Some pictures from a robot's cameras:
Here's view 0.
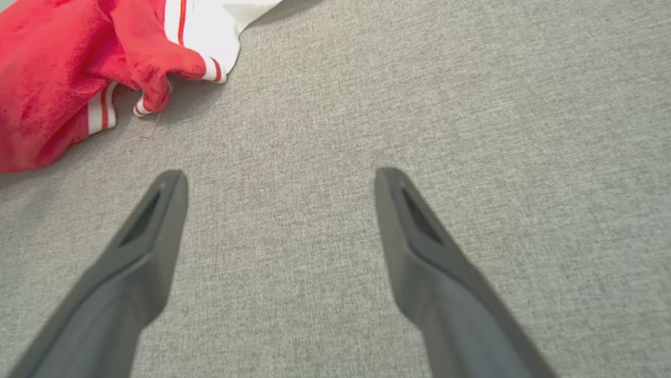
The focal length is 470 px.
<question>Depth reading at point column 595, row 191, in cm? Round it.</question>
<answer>17 centimeters</answer>
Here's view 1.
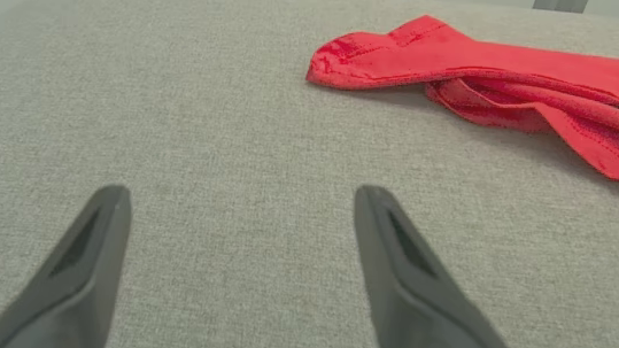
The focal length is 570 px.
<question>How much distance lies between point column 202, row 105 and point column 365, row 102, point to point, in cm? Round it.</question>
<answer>10 centimeters</answer>
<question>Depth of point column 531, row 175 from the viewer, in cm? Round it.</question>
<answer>31 centimeters</answer>
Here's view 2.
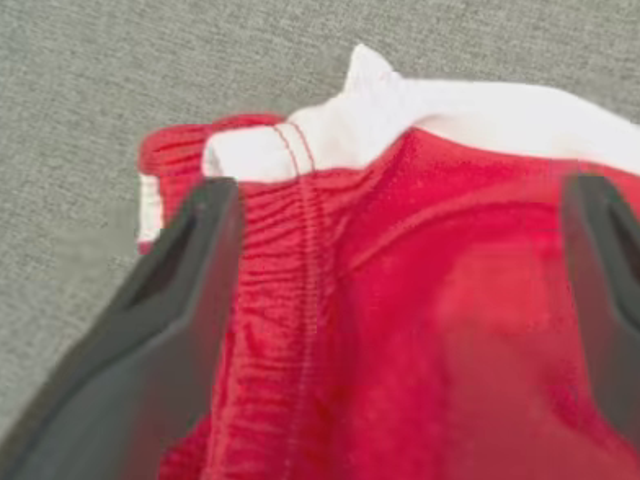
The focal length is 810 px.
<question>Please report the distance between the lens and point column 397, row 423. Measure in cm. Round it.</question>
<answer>16 centimeters</answer>
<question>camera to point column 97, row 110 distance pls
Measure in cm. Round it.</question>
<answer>23 centimeters</answer>
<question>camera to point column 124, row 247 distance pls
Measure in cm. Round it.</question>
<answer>22 centimeters</answer>
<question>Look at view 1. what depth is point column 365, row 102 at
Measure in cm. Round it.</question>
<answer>35 centimeters</answer>
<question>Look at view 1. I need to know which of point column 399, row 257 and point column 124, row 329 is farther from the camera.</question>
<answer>point column 124, row 329</answer>
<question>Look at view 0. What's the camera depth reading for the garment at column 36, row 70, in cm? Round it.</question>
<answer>23 centimeters</answer>
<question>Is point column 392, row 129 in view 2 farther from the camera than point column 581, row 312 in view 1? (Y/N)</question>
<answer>N</answer>
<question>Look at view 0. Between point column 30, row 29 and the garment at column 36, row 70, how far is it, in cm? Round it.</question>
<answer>6 centimeters</answer>
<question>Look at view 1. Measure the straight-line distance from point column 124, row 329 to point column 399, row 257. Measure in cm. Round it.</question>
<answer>16 centimeters</answer>
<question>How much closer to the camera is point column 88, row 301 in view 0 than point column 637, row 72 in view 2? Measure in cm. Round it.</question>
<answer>13 centimeters</answer>
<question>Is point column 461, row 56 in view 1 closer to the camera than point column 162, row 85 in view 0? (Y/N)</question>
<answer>N</answer>
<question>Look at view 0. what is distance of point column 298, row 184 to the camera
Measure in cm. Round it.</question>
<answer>21 centimeters</answer>
